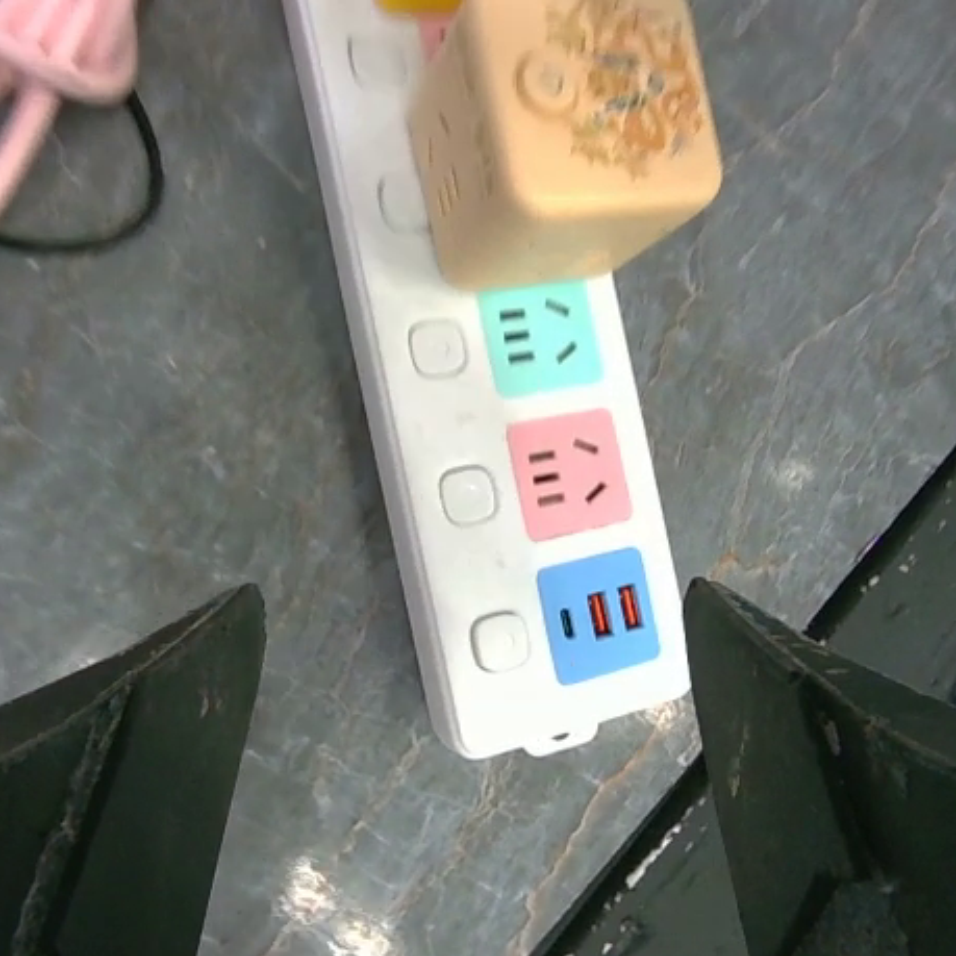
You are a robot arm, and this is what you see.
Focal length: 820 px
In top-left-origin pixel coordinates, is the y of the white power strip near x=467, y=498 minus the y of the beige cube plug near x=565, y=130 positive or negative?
positive

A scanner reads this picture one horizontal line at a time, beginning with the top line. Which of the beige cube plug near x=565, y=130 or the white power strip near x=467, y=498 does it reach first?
the beige cube plug

